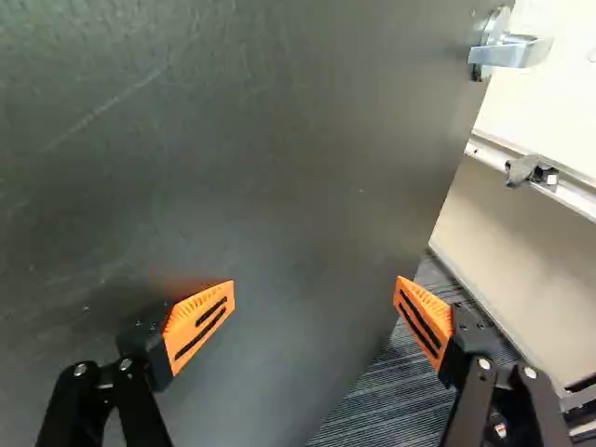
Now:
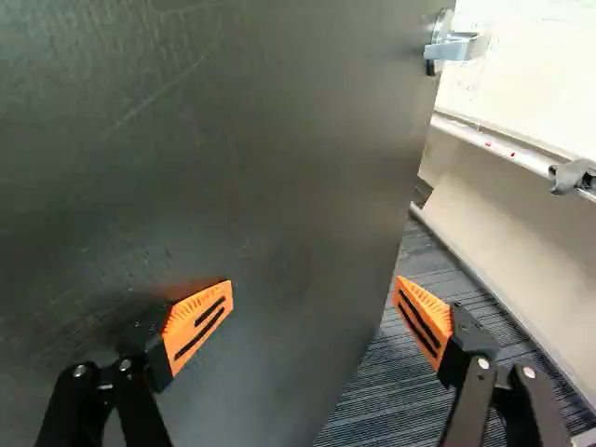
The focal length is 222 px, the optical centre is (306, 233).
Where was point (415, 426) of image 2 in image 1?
[386, 404]
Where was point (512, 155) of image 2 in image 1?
[473, 151]
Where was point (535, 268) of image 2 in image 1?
[497, 257]
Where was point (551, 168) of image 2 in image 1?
[507, 162]
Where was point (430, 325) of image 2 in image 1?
on the gripper
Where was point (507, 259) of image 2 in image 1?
[474, 250]
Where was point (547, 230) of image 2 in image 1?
[507, 222]
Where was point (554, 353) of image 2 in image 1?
[515, 336]
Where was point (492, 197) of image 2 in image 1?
[460, 192]
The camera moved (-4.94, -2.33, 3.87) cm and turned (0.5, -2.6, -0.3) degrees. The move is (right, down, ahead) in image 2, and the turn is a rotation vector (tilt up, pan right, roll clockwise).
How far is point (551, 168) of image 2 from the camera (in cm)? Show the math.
Same point in image 1: (507, 162)
Lens distortion: too large to triangulate
Depth ~ 61.1 cm
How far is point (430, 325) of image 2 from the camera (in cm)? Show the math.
Same point in image 1: it moves with the camera, so can't triangulate
Depth ~ 12.8 cm
